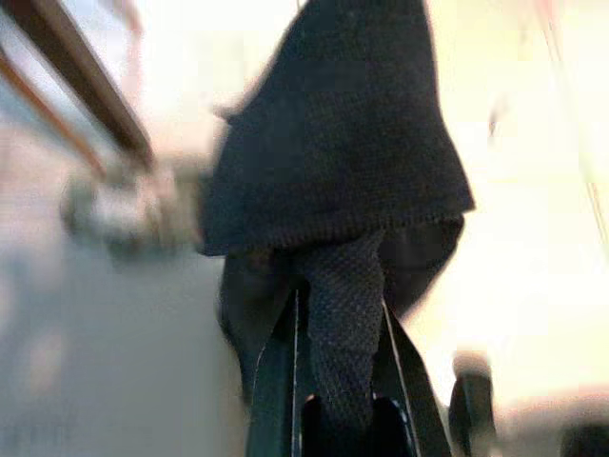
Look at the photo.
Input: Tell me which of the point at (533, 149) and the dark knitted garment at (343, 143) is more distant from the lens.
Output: The point at (533, 149).
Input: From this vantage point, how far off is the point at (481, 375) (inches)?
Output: Roughly 25.0 in.
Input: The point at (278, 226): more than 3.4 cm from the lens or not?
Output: Yes.
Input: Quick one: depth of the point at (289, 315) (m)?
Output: Roughly 0.077 m.
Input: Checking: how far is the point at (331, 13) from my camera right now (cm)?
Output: Roughly 7.9 cm.
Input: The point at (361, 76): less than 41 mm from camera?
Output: No.
